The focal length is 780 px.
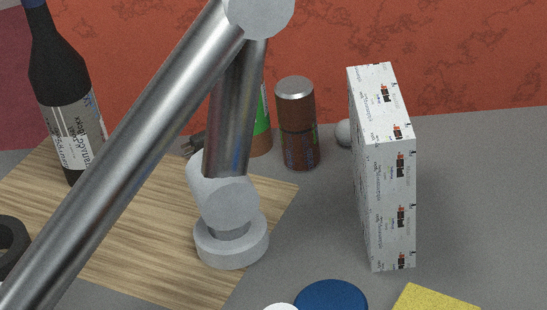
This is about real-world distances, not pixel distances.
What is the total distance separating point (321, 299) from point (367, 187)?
137 mm

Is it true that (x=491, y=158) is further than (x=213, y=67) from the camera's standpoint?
Yes

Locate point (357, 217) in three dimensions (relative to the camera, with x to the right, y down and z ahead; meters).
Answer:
(0.110, 0.082, 1.028)

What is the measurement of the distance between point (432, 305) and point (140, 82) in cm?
84.0

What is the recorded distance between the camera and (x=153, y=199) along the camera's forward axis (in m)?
1.099

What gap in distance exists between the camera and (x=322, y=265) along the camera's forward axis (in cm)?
97.0

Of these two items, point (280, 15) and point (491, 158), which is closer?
point (280, 15)

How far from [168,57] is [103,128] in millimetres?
345

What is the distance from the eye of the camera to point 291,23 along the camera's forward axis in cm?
142.9

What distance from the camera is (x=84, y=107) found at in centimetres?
105.2

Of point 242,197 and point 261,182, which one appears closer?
point 242,197

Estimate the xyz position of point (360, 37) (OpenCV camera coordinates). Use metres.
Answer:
(0.160, -0.216, 1.446)

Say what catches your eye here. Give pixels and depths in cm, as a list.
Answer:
- bottle (63, 93): 102.4 cm
- box (383, 165): 84.5 cm
- can (297, 123): 104.9 cm

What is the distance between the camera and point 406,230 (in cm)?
90.9

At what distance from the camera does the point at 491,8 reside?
1.405 meters

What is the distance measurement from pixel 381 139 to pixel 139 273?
36.9 centimetres

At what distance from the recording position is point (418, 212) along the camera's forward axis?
102.2 centimetres

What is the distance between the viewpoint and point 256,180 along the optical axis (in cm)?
110.6
